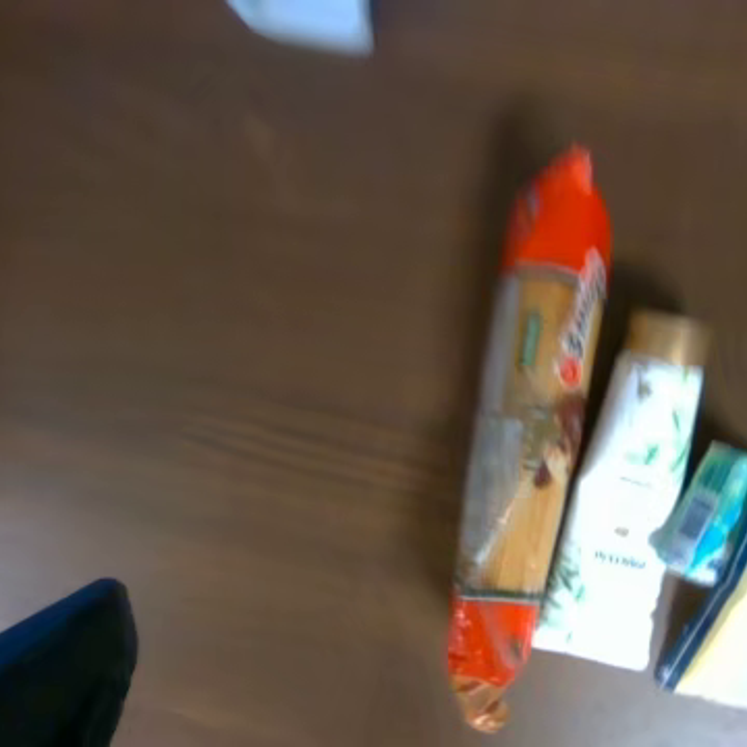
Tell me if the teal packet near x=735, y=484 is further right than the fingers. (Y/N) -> Y
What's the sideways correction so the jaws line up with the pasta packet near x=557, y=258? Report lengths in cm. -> I'd say 6.0 centimetres to the right.
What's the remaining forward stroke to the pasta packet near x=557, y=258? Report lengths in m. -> It's 0.286 metres.
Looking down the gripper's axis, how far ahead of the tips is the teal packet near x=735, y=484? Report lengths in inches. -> About 9.5 inches.
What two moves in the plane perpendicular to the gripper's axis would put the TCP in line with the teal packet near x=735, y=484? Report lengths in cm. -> Shift 16.1 centimetres to the right and 14.0 centimetres down.
